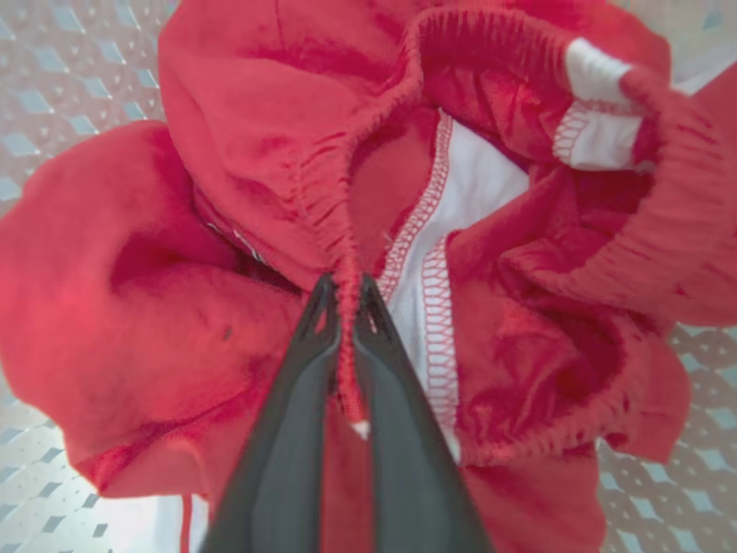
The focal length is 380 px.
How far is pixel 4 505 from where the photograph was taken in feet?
0.33

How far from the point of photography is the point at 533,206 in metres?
0.11

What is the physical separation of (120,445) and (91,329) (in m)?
0.04

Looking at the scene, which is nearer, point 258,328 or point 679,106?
point 679,106

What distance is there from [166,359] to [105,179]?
48 millimetres

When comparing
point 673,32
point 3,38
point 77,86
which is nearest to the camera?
point 3,38

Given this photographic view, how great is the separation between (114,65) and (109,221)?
59mm

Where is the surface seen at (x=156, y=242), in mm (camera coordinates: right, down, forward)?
(-54, -9, 91)

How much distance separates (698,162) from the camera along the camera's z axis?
76 mm

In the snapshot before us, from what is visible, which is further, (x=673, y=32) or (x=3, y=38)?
(x=673, y=32)

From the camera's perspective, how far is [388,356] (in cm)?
7.8

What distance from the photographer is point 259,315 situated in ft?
0.34

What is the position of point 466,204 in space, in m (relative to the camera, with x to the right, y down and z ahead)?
(0.030, -0.022, 0.117)

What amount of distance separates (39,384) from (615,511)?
18.3 cm

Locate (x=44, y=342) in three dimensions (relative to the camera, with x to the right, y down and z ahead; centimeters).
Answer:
(-7.1, 1.5, 7.5)

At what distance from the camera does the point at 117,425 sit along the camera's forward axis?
0.09 metres

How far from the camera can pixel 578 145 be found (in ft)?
0.34

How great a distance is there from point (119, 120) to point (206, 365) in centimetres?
8.6

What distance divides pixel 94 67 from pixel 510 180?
0.439ft

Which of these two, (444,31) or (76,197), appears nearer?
(76,197)

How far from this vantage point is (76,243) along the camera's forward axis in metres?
0.08

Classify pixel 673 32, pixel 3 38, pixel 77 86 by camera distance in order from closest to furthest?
pixel 3 38 < pixel 77 86 < pixel 673 32

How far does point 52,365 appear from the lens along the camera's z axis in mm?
77
